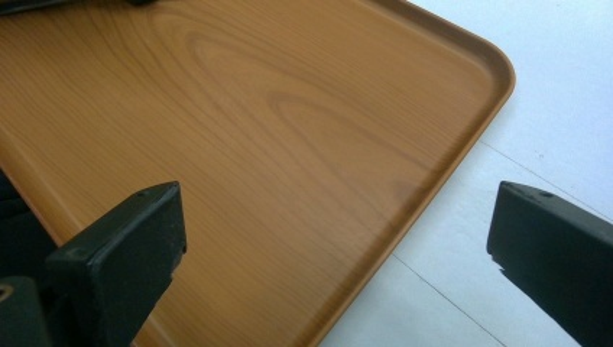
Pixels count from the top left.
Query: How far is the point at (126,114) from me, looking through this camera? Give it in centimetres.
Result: 20.7 centimetres
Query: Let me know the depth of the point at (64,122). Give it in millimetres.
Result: 204 millimetres
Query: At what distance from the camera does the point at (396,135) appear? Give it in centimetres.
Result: 19.4 centimetres
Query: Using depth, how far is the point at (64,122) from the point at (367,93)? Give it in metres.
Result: 0.201 metres
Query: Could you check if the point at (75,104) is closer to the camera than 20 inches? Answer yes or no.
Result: Yes
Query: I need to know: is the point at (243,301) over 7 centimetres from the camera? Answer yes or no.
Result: Yes
